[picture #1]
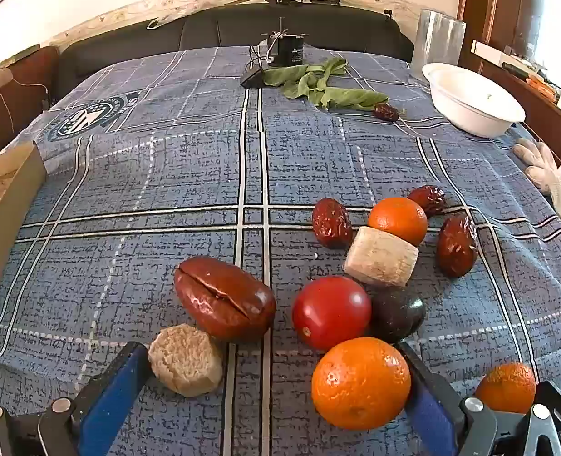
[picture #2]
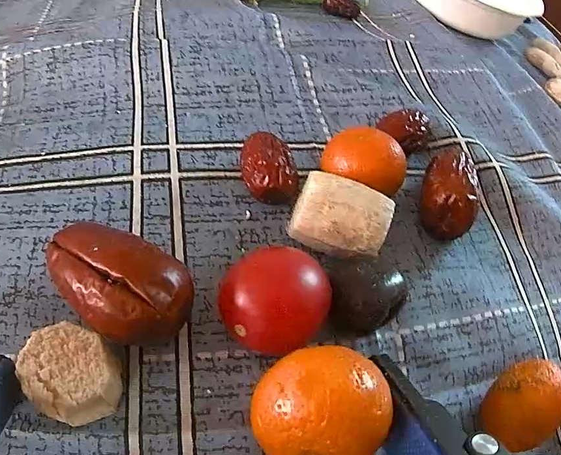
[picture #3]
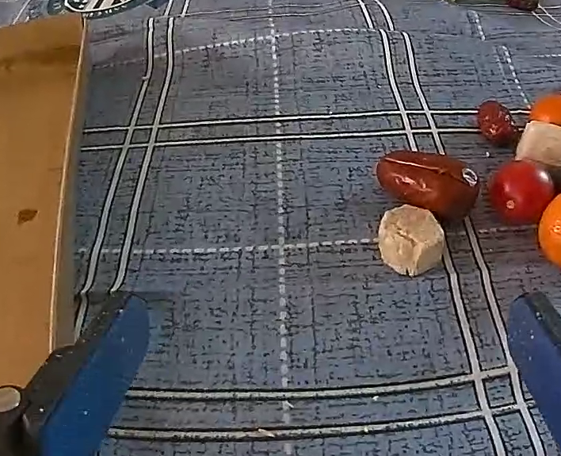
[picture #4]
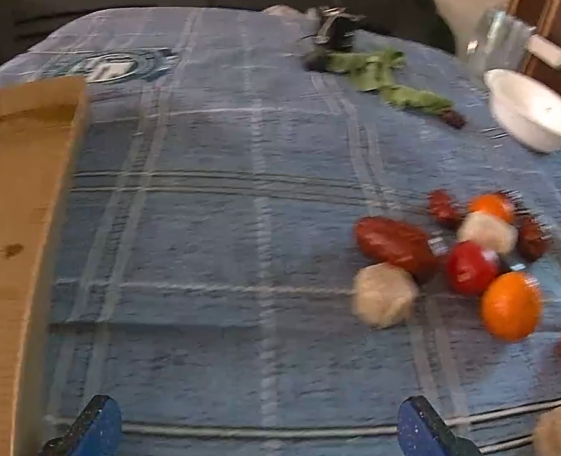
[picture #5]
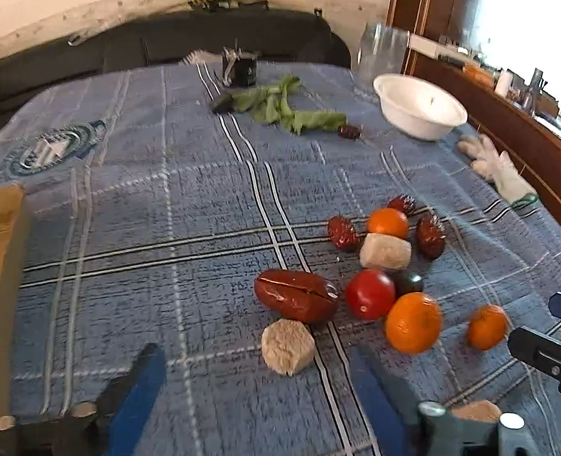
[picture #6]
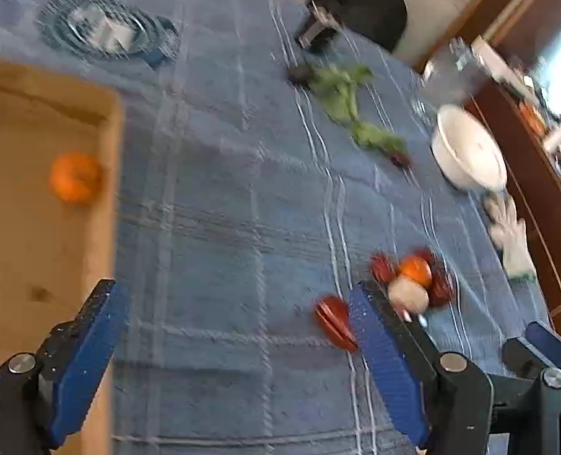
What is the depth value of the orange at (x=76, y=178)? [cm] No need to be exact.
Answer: 20 centimeters from the camera.
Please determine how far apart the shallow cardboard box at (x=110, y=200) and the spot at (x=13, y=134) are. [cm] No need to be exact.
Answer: Just about 10 centimeters.
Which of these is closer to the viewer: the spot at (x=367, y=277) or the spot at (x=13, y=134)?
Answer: The spot at (x=13, y=134) is closer.
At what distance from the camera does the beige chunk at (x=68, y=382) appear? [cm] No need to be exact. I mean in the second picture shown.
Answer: 8 centimeters, roughly.
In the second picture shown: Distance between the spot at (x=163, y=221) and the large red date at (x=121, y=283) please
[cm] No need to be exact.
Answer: I get 5 centimeters.
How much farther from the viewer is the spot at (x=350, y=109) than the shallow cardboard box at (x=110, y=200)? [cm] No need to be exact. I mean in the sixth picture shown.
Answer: That's about 28 centimeters.
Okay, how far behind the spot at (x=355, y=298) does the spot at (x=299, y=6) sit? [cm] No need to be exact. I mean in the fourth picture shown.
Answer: Around 98 centimeters, I think.
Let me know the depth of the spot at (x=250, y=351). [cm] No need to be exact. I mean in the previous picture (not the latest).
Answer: 15 centimeters from the camera.
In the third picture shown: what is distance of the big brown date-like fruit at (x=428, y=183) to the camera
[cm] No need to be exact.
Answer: I'd say 20 centimeters.
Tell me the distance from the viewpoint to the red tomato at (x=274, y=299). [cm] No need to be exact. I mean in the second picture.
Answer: About 10 centimeters from the camera.
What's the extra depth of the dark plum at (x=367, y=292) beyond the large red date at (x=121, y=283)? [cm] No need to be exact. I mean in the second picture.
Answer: Around 2 centimeters deeper.
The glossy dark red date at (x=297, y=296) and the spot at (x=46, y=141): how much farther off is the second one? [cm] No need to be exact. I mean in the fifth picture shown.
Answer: Estimated 15 centimeters.
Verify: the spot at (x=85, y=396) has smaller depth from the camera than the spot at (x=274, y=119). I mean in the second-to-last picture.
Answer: yes
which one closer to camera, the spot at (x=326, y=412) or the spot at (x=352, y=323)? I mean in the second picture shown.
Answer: The spot at (x=326, y=412), I think.
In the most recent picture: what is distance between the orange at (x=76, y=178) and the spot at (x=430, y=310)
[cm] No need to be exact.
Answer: 33 centimeters
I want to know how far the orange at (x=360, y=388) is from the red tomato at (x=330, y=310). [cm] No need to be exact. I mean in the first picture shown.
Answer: About 3 centimeters.
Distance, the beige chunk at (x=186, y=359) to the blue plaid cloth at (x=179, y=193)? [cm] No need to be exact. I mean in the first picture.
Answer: I'd say 12 centimeters.
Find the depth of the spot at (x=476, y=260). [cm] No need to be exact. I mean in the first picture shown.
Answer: About 15 centimeters from the camera.
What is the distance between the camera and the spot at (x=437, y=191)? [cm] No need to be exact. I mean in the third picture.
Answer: Roughly 20 centimeters.
